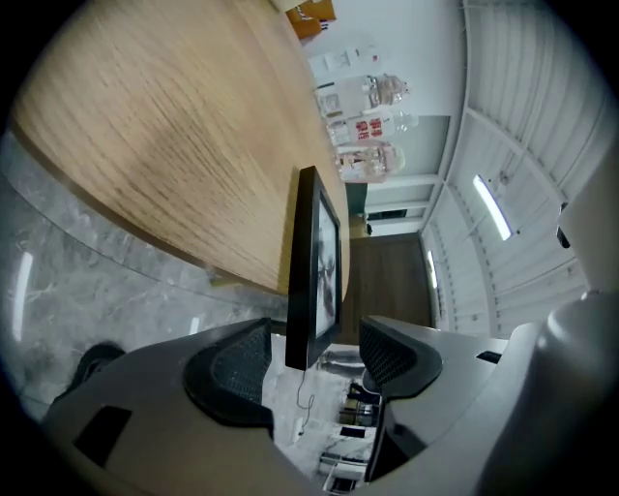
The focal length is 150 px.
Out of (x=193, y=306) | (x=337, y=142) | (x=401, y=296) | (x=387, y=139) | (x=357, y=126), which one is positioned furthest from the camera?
(x=387, y=139)

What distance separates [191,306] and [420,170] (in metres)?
4.47

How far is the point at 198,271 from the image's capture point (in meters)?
0.41

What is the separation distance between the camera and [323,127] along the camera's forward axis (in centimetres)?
26.8

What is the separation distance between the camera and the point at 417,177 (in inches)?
119.03

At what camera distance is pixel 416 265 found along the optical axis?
527mm

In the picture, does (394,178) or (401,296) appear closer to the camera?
(401,296)

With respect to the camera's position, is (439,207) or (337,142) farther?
(439,207)

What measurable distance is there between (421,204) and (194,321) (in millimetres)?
5237

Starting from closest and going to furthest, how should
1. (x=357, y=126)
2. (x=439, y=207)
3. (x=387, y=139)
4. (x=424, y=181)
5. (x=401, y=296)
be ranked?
1. (x=357, y=126)
2. (x=401, y=296)
3. (x=387, y=139)
4. (x=424, y=181)
5. (x=439, y=207)

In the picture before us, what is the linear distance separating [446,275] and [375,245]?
4.56 m

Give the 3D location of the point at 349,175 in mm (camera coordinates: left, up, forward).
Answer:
(-104, 201, 384)

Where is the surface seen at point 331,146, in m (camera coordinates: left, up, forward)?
(-0.046, 0.250, 0.322)

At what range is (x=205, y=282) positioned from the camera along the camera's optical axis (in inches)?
16.85

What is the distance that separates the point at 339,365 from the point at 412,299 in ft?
3.90

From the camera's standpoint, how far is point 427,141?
221.3 cm

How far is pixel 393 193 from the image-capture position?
12.174 feet

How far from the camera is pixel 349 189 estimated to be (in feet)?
9.74

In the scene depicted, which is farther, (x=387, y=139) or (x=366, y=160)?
(x=387, y=139)

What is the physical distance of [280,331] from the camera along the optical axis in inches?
24.28

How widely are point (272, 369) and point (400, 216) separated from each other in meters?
5.43

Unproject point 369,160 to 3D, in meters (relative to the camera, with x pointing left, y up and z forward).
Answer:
(-0.149, 0.227, 0.336)

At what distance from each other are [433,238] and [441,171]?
210.8 cm
